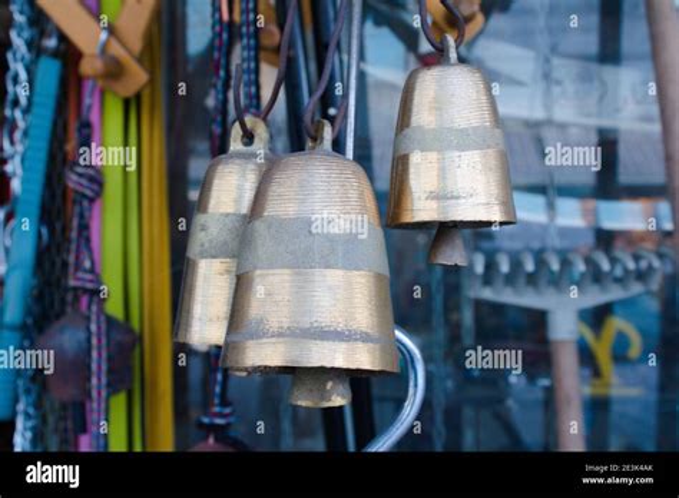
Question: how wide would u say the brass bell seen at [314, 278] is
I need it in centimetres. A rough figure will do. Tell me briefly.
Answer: Somewhere near 8 cm.

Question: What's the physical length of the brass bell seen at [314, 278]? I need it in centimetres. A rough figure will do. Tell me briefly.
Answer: Roughly 15 cm at its longest.

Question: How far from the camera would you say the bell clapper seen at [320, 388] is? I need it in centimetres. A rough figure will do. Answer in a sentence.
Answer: I'd estimate 77 cm.

